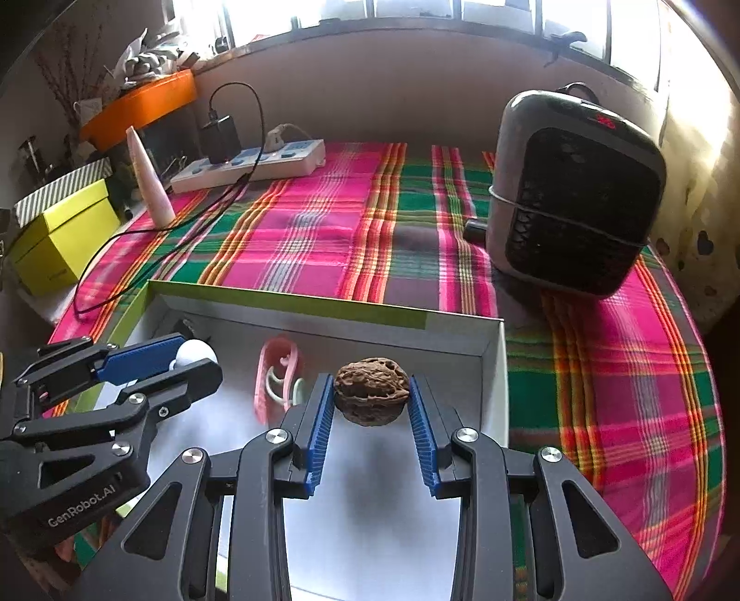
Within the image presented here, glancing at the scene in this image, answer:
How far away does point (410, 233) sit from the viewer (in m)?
0.223

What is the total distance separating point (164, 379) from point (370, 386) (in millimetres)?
89

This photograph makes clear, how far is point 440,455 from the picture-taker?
0.072 metres

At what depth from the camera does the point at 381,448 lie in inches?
4.98

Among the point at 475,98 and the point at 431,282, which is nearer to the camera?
the point at 431,282

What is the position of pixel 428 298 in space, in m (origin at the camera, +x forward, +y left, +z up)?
(0.185, -0.040, 0.008)

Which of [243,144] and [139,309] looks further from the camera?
[243,144]

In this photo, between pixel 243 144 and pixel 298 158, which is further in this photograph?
pixel 243 144

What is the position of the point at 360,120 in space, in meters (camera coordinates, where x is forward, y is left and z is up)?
(0.417, 0.012, 0.330)

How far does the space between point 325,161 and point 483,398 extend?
1.143ft

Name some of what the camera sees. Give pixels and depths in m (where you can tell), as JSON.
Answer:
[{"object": "brown walnut", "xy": [372, 391], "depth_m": 0.106}, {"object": "yellow box", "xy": [60, 236]}, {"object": "knob", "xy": [197, 353], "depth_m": 0.122}]

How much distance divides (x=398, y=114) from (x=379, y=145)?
93mm

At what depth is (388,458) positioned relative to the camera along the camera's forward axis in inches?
4.85

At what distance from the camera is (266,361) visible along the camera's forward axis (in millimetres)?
143

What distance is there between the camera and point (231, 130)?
32.3 cm

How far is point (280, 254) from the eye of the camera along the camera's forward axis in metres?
0.226

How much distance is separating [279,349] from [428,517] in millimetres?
114

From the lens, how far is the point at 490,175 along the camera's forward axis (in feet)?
0.988
